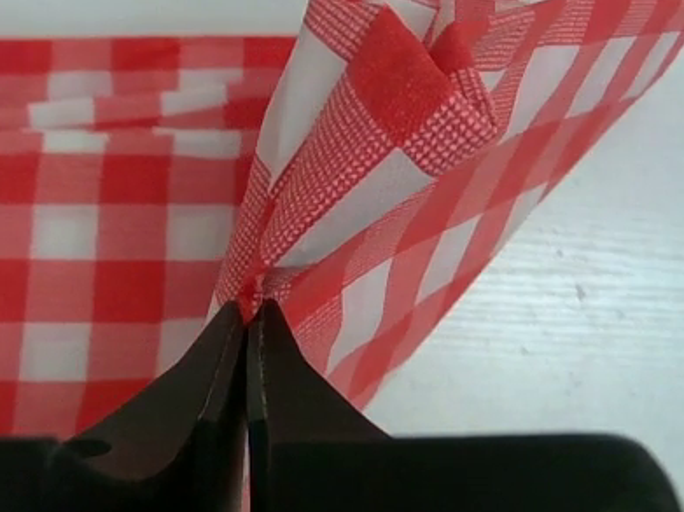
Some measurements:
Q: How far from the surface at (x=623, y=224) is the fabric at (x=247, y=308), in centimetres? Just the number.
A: 25.1
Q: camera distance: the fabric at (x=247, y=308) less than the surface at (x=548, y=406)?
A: yes
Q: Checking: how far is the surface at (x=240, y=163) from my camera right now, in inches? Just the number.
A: 12.4
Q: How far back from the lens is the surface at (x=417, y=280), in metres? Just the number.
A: 0.291
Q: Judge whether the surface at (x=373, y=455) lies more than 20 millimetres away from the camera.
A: yes
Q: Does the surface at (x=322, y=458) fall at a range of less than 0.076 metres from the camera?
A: yes
